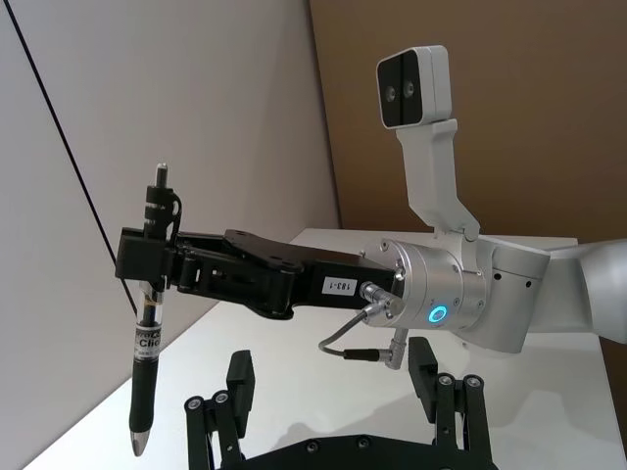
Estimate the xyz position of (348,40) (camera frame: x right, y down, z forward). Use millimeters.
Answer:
(65, -377, 767)

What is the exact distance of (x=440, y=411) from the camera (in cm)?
14.6

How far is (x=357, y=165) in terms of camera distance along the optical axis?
2.870 ft

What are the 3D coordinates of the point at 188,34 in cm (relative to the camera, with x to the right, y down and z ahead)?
(-17.6, -27.0, 53.1)

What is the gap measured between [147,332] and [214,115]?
464mm

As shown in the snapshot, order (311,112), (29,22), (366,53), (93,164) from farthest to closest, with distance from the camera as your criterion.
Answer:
(311,112), (366,53), (93,164), (29,22)

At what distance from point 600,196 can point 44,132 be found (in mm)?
820

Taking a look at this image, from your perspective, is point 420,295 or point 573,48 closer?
point 420,295

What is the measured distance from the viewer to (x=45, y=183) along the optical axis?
0.389 meters

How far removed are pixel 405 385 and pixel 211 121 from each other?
44.8cm

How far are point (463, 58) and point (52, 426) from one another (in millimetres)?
793

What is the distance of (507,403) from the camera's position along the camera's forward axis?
1.185ft

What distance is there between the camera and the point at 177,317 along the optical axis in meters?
0.548

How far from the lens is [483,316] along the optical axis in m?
0.265

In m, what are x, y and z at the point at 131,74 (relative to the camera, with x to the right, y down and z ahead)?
(-0.222, -0.187, 0.462)

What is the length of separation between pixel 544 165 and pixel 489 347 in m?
0.546

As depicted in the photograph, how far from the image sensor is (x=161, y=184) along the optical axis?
18.1 cm

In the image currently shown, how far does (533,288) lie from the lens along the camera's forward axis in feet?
0.867

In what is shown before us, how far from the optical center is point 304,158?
2.686 feet

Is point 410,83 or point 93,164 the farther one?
point 93,164

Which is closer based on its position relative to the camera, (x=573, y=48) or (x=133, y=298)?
(x=133, y=298)

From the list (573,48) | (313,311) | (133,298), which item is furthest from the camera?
(573,48)

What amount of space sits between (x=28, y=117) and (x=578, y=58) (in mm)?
749
